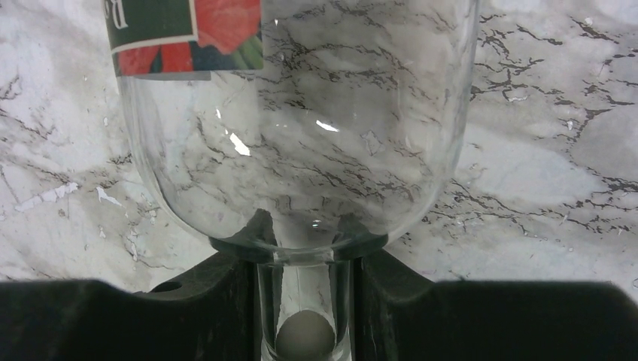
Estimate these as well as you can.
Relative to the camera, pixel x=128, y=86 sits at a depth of 163 mm.
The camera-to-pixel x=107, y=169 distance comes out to 183 mm.
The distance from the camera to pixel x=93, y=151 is 182 mm.
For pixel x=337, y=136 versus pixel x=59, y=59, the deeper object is pixel x=59, y=59.
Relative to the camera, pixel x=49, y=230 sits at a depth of 210 mm.
